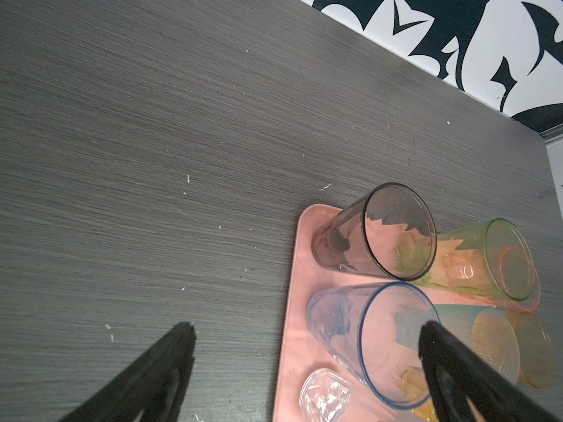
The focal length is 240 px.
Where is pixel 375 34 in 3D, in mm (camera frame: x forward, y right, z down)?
(487, 208, -363)

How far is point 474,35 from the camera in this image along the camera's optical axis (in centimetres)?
44.4

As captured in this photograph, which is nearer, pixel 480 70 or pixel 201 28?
pixel 201 28

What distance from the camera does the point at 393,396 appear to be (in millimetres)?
178

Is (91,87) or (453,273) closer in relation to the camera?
(453,273)

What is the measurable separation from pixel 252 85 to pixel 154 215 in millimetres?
220

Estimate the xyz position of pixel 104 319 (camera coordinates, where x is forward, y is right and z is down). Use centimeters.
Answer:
(25.1, -16.9, 9.7)

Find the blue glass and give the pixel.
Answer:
(371, 336)

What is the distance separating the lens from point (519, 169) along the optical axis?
20.73 inches

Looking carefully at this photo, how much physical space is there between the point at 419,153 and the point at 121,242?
19.20 inches

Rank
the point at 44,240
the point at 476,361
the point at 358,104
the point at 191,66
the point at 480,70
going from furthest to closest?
1. the point at 480,70
2. the point at 358,104
3. the point at 191,66
4. the point at 44,240
5. the point at 476,361

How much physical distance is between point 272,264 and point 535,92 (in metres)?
0.775

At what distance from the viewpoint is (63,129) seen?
276 millimetres

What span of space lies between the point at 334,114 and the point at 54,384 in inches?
17.41

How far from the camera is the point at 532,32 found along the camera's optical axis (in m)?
0.417

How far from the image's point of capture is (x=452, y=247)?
0.270 m

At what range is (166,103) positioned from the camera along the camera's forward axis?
314 mm

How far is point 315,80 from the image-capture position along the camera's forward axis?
0.394 metres
